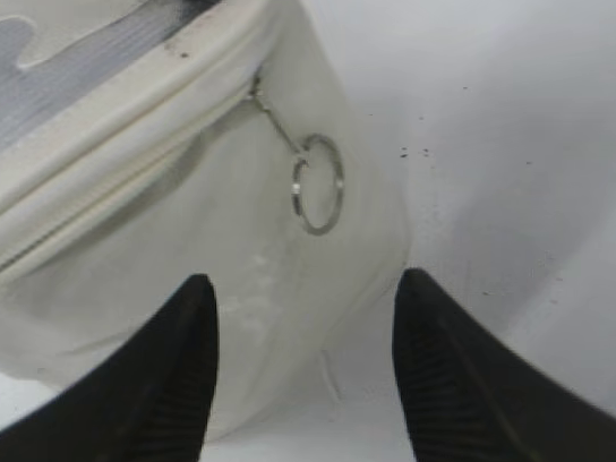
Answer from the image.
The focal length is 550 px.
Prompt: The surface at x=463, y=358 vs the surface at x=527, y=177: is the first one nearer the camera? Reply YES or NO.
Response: YES

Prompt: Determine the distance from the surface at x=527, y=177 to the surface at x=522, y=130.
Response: Roughly 2.0 centimeters.

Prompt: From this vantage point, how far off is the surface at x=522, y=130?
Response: Around 20.7 centimeters.

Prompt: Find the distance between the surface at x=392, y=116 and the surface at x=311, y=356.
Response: It comes to 10.4 centimeters.

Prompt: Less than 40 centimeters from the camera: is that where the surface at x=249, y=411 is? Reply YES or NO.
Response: YES

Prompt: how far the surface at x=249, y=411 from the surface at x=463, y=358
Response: Just about 12.7 centimeters.

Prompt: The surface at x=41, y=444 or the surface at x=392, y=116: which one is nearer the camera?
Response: The surface at x=41, y=444, it seems.

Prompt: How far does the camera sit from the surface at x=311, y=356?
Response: Looks like 19.8 centimeters.

